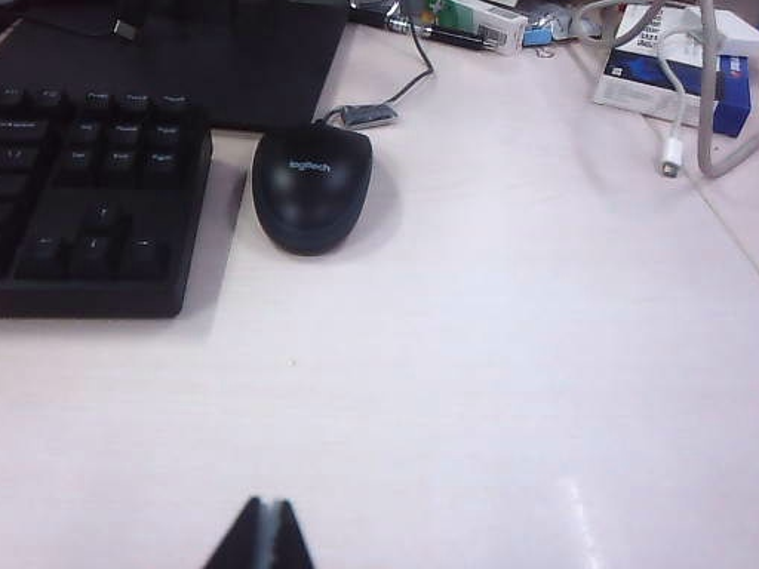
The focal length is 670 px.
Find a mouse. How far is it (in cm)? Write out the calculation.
Pixel: (310, 185)
Edge pixels: (251, 173), (363, 201)
Span in the image = √((363 - 251)² + (201 - 173)²) = 115 px
Real span ≈ 5.8 cm
Distance = focal length · real span / span in the image = 670 · 5.8 / 115 = 33.8 cm
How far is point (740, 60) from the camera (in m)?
0.506
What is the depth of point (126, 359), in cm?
27.0
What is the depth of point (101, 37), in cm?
49.4
